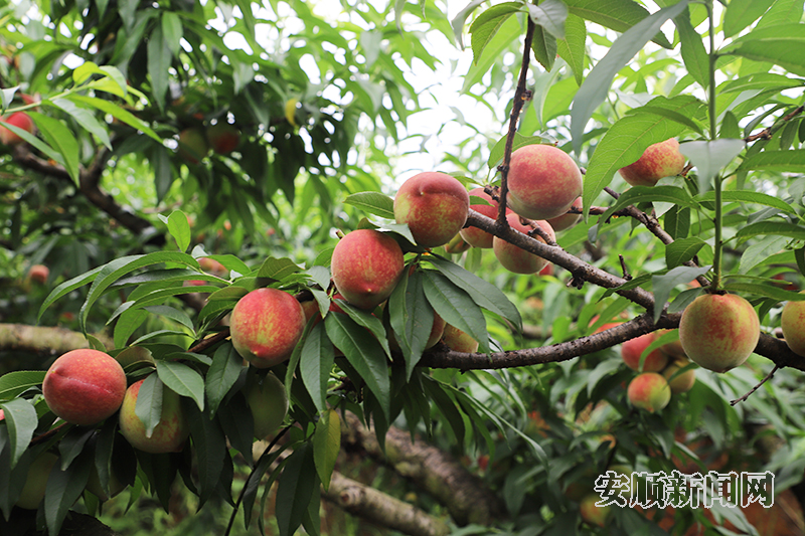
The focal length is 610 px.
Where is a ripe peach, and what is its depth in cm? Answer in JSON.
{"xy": [85, 386], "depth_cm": 48.8}
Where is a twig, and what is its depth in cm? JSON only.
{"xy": [756, 387], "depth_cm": 49.3}
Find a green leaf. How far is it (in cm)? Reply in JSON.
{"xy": [362, 355], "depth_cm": 48.4}
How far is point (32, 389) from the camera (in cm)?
54.8
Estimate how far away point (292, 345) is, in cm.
50.9
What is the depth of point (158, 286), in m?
0.56
